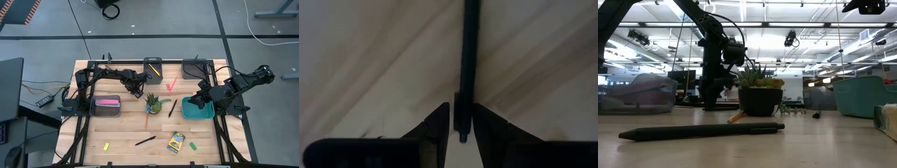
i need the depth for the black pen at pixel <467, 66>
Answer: 9.9 cm.
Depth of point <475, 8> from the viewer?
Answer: 9.0 cm.
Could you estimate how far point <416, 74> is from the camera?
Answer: 10.8 cm.
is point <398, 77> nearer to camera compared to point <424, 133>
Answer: No.
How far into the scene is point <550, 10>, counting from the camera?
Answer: 9.0 cm.
